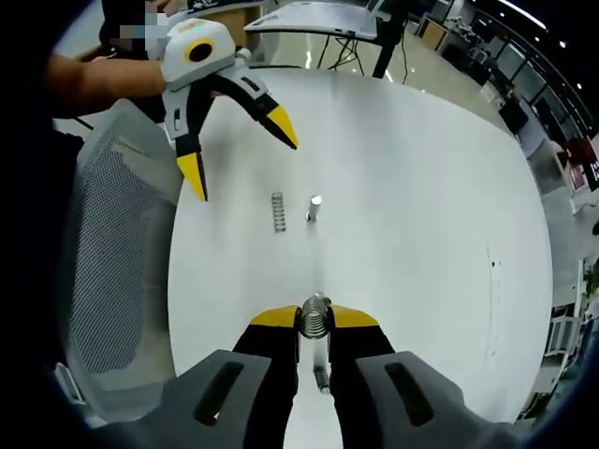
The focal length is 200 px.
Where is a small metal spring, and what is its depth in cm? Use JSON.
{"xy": [277, 196], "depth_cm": 26.7}
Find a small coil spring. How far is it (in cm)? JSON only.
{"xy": [314, 320], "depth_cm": 10.7}
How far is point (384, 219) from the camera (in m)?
0.273
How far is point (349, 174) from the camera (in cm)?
29.2
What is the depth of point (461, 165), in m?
0.333
